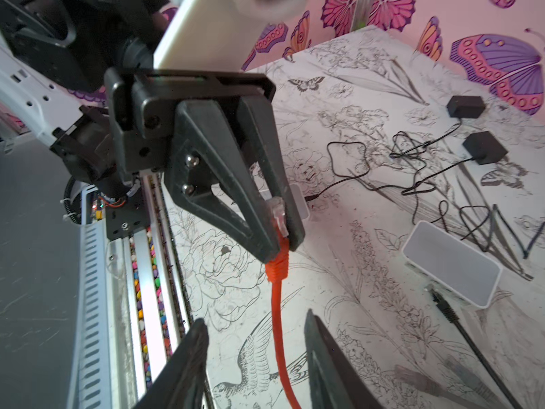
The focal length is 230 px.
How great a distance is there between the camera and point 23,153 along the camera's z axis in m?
0.481

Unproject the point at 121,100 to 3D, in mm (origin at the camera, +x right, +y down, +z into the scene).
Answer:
(-71, -46, 101)

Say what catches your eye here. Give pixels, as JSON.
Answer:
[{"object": "clear plastic plug", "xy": [279, 215]}, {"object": "thin orange cable", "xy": [276, 319]}]

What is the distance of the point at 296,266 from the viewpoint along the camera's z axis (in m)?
0.347

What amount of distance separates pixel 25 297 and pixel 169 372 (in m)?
0.447

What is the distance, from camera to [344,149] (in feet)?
1.509

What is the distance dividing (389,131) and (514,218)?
22.7 centimetres

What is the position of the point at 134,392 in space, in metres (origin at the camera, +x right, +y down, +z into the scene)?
(-0.170, 0.215, 0.274)

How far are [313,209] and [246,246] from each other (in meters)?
0.287

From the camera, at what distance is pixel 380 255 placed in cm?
35.2

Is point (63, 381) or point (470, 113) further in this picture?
point (470, 113)

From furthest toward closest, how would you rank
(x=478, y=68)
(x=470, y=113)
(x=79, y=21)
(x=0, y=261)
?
(x=478, y=68), (x=470, y=113), (x=0, y=261), (x=79, y=21)

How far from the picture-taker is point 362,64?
601mm

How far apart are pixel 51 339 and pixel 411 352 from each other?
1.549ft

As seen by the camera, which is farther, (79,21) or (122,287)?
(122,287)

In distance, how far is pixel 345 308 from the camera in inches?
12.51

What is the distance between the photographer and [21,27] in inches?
5.72

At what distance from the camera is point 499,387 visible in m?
0.276
